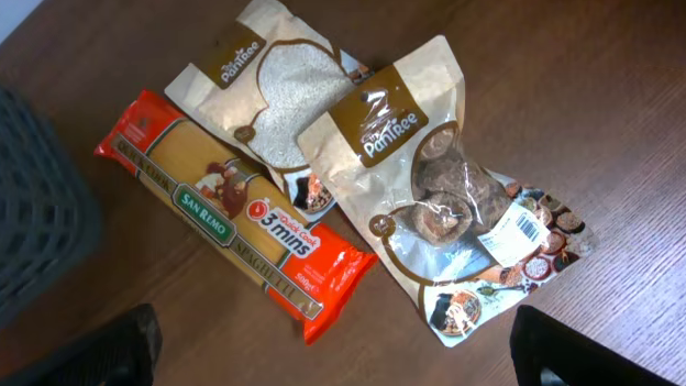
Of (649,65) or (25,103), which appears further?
(25,103)

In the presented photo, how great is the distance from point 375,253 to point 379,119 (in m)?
0.119

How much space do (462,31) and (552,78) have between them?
0.097m

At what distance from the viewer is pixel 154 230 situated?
380mm

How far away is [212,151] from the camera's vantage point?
0.353 metres

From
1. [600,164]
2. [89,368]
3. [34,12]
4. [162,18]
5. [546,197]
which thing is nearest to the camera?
[89,368]

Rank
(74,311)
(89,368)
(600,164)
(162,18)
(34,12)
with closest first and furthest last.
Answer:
1. (89,368)
2. (600,164)
3. (74,311)
4. (162,18)
5. (34,12)

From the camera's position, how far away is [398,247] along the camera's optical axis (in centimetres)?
32.4

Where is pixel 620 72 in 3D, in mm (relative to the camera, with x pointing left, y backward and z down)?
(-252, -325, -110)

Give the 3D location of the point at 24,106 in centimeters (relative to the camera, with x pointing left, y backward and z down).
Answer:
(39.8, -43.4, -10.8)

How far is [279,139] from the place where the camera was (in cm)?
35.2

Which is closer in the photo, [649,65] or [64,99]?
[649,65]

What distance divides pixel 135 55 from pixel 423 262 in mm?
407

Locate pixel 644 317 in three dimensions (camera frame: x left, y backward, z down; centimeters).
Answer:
(-24.5, -29.2, 10.1)

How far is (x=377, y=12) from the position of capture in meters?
0.375

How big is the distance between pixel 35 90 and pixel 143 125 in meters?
0.207

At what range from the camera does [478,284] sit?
1.019ft

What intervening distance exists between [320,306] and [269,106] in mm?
201

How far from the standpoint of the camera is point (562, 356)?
0.074m

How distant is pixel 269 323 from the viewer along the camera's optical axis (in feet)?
1.124

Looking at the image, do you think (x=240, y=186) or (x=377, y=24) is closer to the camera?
(x=240, y=186)

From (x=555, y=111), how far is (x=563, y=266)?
0.141m

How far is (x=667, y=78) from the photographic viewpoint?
31.7 centimetres
